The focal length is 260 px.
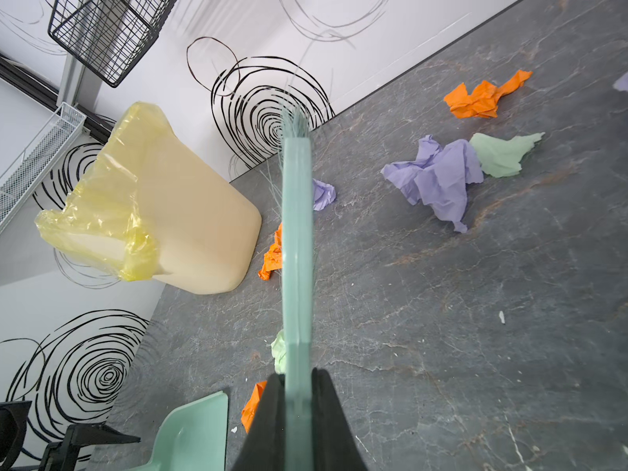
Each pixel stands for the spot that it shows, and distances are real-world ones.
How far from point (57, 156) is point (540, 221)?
94.5cm

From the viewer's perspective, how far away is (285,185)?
79 millimetres

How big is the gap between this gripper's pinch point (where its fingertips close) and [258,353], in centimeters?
29.9

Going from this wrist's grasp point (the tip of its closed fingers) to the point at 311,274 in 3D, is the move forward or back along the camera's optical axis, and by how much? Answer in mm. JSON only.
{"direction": "back", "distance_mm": 17}

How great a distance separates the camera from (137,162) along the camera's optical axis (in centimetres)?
34.0

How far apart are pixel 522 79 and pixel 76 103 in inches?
37.06

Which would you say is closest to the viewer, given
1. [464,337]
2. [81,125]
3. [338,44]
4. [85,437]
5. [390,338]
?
[464,337]

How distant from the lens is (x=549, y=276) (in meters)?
0.209

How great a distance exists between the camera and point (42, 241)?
1.970ft

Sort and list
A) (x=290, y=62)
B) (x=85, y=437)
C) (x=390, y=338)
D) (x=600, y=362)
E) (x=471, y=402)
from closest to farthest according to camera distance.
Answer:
1. (x=600, y=362)
2. (x=471, y=402)
3. (x=390, y=338)
4. (x=85, y=437)
5. (x=290, y=62)

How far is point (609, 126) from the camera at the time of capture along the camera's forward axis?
231 millimetres

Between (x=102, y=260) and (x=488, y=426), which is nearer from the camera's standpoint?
(x=488, y=426)

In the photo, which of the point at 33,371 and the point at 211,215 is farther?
the point at 33,371

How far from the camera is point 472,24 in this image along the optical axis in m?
0.418

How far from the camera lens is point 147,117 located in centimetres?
37.0

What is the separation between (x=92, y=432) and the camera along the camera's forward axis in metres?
0.333

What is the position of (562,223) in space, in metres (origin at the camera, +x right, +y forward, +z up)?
(0.193, 0.220, 0.008)

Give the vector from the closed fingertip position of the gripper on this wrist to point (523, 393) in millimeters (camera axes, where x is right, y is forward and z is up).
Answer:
(148, 94, -49)

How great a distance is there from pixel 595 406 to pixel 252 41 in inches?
24.37

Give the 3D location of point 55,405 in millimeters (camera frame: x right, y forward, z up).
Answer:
(-595, 565, -367)

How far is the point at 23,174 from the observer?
576 millimetres

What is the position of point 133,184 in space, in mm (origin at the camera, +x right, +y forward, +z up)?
(-239, 331, 63)

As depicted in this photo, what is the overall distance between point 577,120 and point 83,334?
95.6cm

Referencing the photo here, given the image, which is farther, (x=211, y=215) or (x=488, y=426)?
(x=211, y=215)

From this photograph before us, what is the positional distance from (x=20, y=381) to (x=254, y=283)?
0.588m

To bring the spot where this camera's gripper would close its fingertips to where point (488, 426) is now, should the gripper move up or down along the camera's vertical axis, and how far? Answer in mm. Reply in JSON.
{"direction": "down", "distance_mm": 73}

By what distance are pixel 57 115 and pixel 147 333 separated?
1.903 ft
